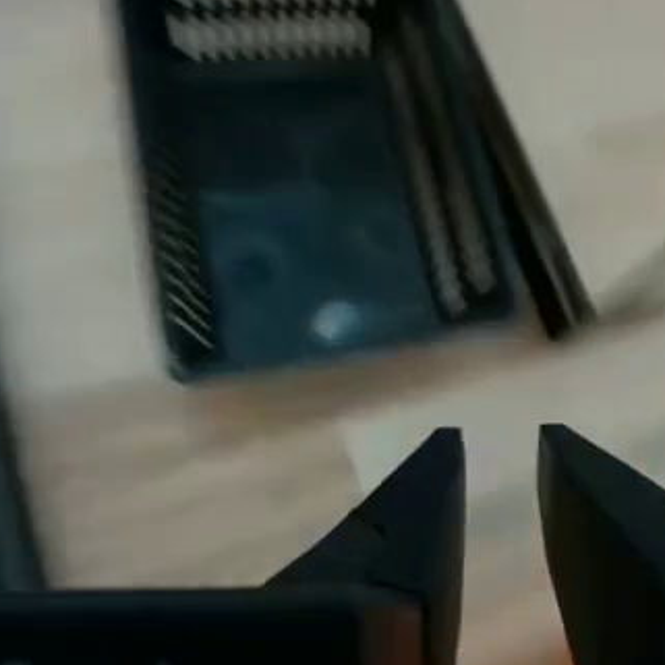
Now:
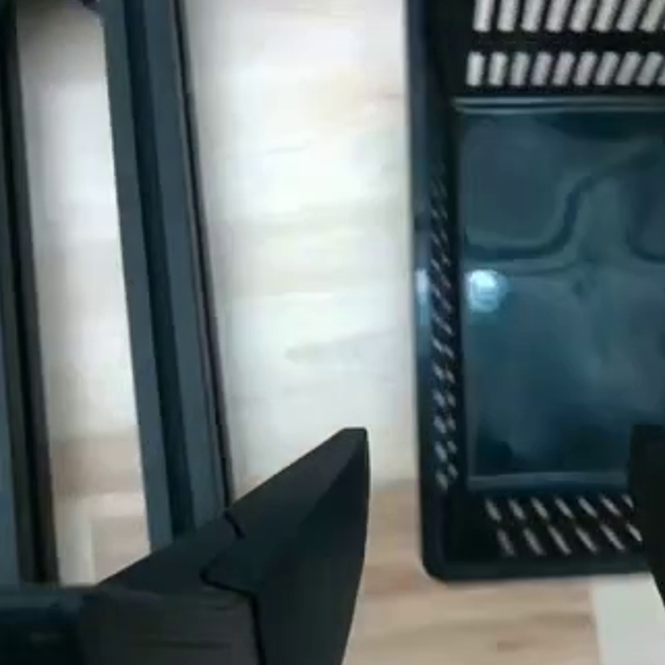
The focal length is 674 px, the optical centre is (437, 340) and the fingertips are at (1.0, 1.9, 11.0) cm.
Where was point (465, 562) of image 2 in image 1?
[203, 363]
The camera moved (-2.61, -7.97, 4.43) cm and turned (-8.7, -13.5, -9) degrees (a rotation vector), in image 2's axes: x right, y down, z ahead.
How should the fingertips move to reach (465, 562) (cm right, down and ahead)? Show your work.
Match in image 1: (203, 363)
Lens distortion: small
Without the rotation = (203, 363) rotated by (8.7, 13.5, 9) degrees = (376, 238)
Shift in y = 238 - 562 = -324 px
Pixels from centre = 238 - 340 = -102 px
Depth = (focal length * move down - pixels from centre * move ahead) / shift = (674 * (-7.97) - (-102) * 4.43) / (-324) = (-5371.78 - (-451.86)) / (-324) = -4919.92 / (-324) = 15.2 cm
Right of the camera = (x - centre x) * depth / focal length = (465 - 437) * 15.2 / 674 = 0.6 cm
Down from the camera = (y - centre y) * depth / focal length = (562 - 340) * 15.2 / 674 = 5.0 cm
Offset = (right, down, depth) - fingertips = (0.6, 5.0, 15.2) - (1.0, 1.9, 11.0) = (-0.4, 3.1, 4.2) cm
Would closing now pinch that exact spot? no
